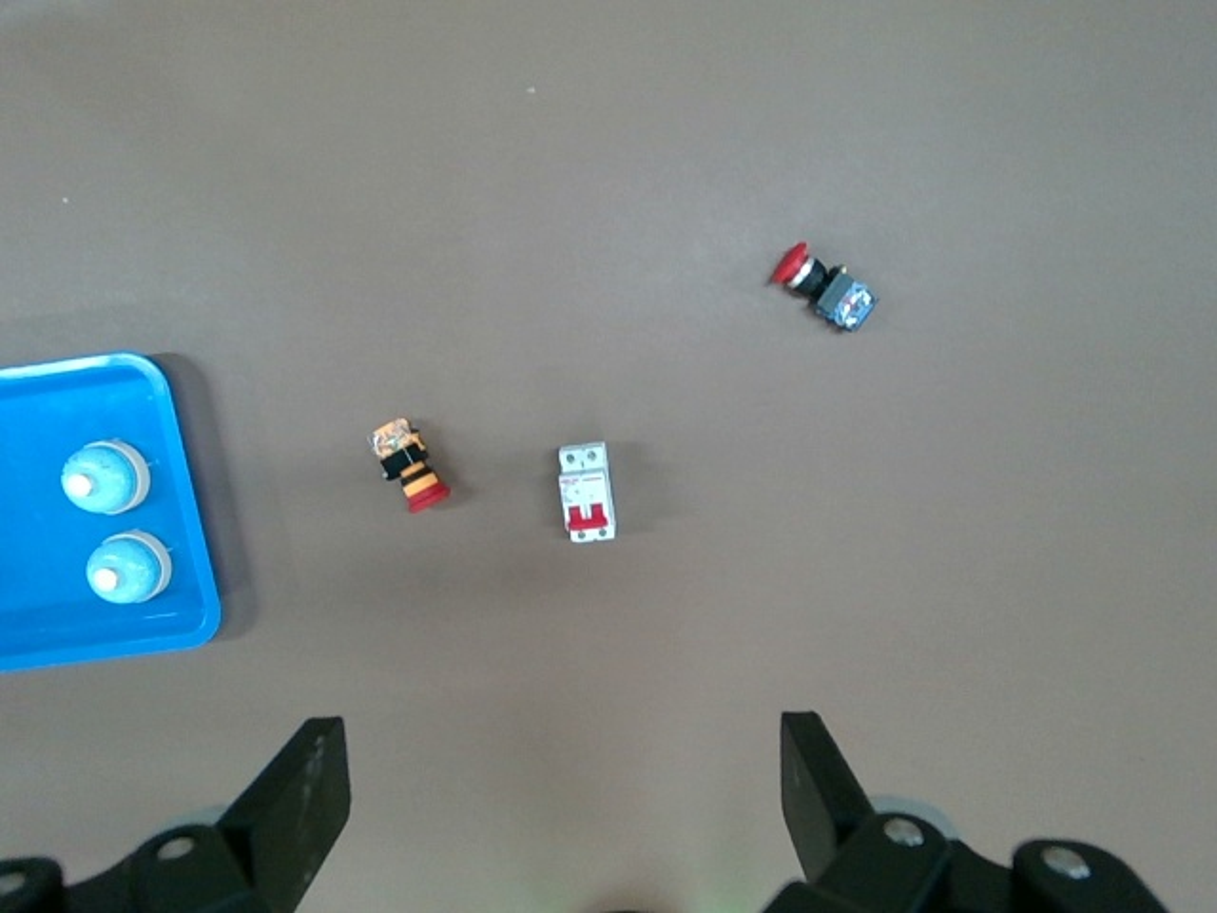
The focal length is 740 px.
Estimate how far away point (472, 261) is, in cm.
61.3
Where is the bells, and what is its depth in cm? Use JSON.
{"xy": [101, 476], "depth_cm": 61.2}
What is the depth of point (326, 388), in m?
0.635
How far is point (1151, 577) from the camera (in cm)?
63.6
